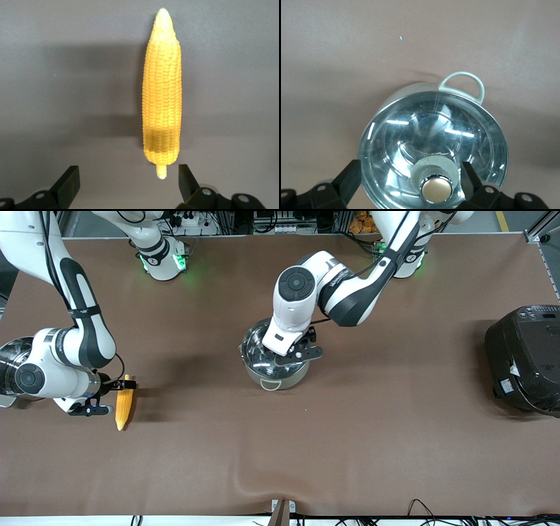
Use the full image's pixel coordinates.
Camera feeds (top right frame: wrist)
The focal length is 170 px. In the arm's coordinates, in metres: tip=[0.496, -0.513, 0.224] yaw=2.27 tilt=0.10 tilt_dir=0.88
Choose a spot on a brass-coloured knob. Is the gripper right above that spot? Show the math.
Brass-coloured knob: at (435, 190)
Where the gripper would land: (415, 114)
Offset right in the image ~ 0.027 m
Offset up in the image ~ -0.050 m
Image right, in the arm's axes = (cos(yaw), sin(yaw)) = (cos(2.27), sin(2.27)) = (-0.644, 0.765)
Image up, in the arm's axes = (-sin(yaw), cos(yaw)) = (-0.765, -0.644)
Move = offset right * image right + offset up * image up = 0.027 * (-0.644, 0.765) + (-0.050) * (-0.765, -0.644) = (0.021, 0.053) m
Target = tip + move = (0.496, -0.513) + (0.021, 0.053) = (0.517, -0.460) m
Distance to move = sqrt(0.021**2 + 0.053**2) = 0.057 m
Lined up (within 0.02 m)? 0.057 >= 0.02, so no
